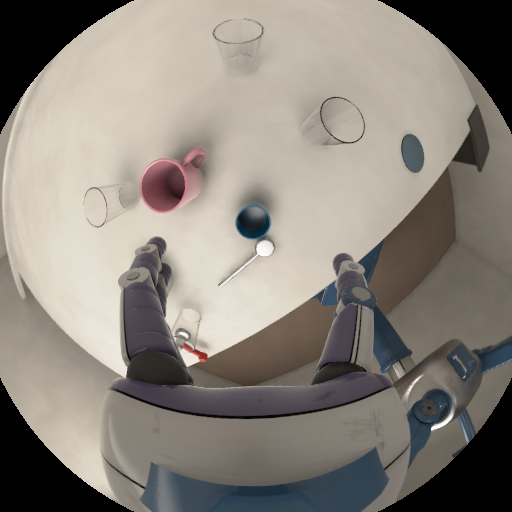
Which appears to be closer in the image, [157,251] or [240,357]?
[157,251]

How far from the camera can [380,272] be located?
131.1 centimetres

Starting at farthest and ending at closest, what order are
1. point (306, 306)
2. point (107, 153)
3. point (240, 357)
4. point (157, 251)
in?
point (240, 357)
point (306, 306)
point (107, 153)
point (157, 251)

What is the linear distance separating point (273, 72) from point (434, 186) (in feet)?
6.187

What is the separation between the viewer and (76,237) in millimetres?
314

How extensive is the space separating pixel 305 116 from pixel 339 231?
254mm

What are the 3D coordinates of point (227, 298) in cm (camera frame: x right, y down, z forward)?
(-7.2, 10.8, 42.1)

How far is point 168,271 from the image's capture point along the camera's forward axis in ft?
0.404

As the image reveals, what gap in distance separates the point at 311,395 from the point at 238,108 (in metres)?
0.363

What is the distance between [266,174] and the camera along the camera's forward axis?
0.956ft

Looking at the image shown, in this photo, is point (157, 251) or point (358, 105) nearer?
point (157, 251)

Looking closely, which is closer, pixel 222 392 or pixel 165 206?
pixel 222 392

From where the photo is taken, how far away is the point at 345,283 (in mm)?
92

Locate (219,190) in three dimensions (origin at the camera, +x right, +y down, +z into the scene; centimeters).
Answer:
(-6.9, -12.4, 30.1)

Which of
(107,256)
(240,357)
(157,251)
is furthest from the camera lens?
(240,357)

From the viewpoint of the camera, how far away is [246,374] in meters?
2.056

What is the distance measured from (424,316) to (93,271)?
266.1 centimetres

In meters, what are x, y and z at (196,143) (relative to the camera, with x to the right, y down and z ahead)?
(-0.110, -0.208, 0.256)

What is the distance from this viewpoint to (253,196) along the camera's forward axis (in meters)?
0.310

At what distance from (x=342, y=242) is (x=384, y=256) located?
1.291 meters

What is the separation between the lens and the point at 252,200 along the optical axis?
0.313 meters

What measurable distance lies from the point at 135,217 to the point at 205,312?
30.6 cm

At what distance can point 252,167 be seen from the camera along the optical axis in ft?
0.933
